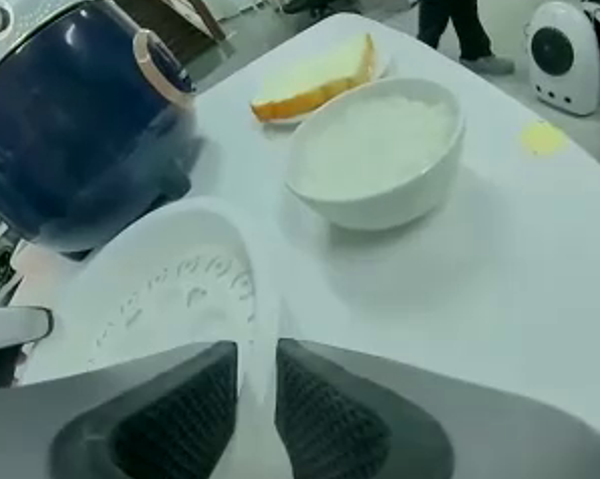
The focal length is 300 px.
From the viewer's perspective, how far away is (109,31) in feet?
0.680

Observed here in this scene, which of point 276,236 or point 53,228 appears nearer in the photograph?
point 276,236

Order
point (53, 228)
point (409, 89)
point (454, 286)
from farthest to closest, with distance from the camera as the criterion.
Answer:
point (53, 228), point (409, 89), point (454, 286)

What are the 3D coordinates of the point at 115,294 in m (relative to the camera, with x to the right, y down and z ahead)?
(-0.121, 0.040, 0.182)

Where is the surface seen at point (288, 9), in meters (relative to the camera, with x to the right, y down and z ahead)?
(-0.054, -2.273, 2.498)

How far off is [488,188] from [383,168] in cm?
6.0

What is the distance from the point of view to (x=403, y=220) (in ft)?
0.462

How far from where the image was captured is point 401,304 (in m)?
0.137

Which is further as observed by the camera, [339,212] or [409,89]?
[409,89]

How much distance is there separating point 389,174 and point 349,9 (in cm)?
341.9

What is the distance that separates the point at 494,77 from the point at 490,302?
1.658m

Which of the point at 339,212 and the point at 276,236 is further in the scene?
the point at 276,236

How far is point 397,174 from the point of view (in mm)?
135

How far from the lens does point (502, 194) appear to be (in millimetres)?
142

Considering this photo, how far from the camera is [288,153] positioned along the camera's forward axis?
0.170 metres

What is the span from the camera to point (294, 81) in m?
0.279

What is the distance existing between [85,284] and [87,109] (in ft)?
0.494

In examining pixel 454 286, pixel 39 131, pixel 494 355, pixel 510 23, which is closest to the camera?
pixel 494 355

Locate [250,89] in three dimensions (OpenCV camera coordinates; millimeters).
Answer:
(-72, -228, 422)

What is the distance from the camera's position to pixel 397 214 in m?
0.135

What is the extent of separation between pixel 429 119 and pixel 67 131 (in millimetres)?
274

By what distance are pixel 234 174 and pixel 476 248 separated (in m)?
0.217

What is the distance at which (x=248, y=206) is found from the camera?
0.238 metres
